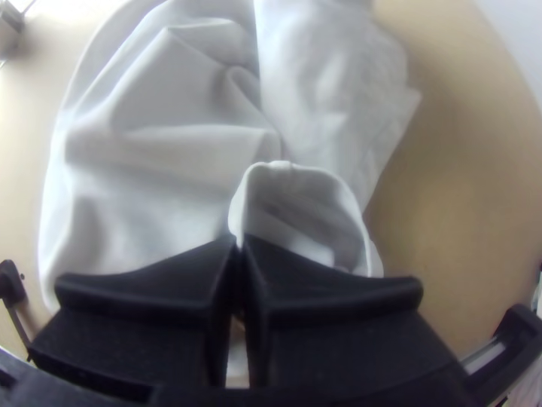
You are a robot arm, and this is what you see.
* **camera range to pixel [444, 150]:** 19.4 cm
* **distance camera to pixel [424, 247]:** 18.7 cm
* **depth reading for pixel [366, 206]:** 18.5 cm
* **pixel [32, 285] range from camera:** 16.1 cm
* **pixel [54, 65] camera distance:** 17.3 cm
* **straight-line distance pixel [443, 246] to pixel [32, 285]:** 38.1 cm
